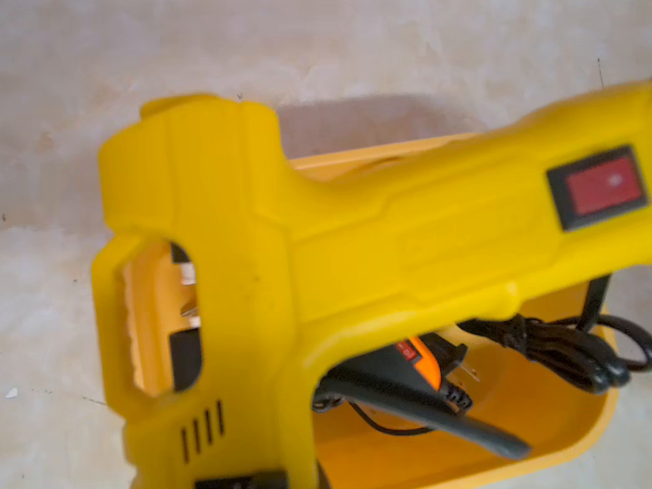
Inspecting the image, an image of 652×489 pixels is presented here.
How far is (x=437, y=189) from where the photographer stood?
0.233 feet

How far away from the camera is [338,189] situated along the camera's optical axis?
0.068m

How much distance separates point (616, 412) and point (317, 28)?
320mm

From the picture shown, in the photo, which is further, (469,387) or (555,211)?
(469,387)

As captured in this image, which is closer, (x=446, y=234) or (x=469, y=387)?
(x=446, y=234)

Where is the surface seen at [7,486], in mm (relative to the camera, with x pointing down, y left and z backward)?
(127, 176, -189)

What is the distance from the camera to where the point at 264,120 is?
0.063m

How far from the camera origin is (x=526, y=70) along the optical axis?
1.218ft

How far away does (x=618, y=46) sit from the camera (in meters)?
0.404

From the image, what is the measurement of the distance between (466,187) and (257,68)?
0.867ft

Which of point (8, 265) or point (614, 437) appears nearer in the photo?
point (8, 265)

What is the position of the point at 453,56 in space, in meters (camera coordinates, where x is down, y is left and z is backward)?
(-0.129, -0.087, -0.354)

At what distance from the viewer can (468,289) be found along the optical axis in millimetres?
70

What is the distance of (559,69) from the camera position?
381 mm

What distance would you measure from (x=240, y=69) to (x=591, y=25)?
283 mm

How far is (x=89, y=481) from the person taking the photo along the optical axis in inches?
8.04

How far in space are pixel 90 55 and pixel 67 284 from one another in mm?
150

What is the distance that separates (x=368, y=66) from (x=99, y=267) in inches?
11.81

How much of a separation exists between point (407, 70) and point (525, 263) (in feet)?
0.963

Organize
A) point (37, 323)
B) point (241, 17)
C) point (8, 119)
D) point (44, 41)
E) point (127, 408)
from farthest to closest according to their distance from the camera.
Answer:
point (241, 17), point (44, 41), point (8, 119), point (37, 323), point (127, 408)

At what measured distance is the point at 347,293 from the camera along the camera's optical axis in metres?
0.064

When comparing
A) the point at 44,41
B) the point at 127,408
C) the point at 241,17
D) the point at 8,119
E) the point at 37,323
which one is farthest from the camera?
the point at 241,17

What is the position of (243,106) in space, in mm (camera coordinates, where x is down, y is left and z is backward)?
(-19, 13, -62)
